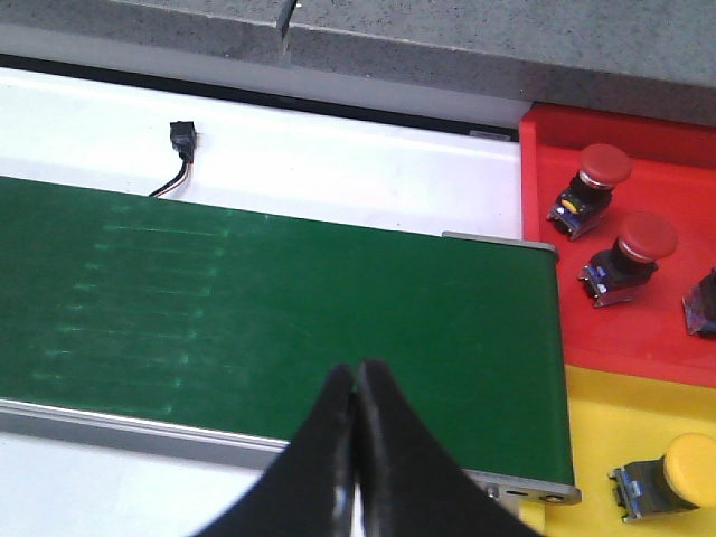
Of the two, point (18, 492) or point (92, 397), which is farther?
point (18, 492)

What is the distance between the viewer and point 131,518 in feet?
1.088

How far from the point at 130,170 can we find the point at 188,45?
0.119m

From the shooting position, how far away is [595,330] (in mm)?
410

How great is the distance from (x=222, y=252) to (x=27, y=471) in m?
0.179

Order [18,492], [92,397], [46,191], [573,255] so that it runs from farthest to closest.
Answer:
[573,255] → [46,191] → [18,492] → [92,397]

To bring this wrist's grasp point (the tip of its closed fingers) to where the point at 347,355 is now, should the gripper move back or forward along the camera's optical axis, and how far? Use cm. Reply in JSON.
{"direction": "forward", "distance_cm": 20.5}

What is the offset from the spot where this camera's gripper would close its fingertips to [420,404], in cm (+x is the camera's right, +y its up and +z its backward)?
(3.4, -5.1, -19.1)

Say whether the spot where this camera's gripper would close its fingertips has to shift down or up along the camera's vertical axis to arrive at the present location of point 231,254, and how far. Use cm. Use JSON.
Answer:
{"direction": "up", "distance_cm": 3.3}

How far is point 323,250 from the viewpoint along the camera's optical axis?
360mm

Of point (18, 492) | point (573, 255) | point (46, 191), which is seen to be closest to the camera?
point (18, 492)

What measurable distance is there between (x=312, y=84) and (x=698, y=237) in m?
0.359

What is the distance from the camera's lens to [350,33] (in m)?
0.448

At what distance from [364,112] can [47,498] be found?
39.9cm

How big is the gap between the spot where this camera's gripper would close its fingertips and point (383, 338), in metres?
0.213

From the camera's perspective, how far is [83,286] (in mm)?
337

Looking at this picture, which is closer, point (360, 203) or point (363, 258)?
point (363, 258)

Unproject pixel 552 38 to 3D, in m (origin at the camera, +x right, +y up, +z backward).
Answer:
(0.163, 0.178, -0.457)

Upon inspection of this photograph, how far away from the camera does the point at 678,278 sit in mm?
440

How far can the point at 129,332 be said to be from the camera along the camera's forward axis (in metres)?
0.322

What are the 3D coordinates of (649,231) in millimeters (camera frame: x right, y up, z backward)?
(196, 16, -369)

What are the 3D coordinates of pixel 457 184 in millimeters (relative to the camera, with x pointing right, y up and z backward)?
(91, 64, -490)

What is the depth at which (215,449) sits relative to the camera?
0.312 m

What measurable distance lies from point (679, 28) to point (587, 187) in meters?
0.187

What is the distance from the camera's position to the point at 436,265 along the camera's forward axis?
1.174ft

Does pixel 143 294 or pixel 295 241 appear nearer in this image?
pixel 143 294

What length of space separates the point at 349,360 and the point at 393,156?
0.243 meters
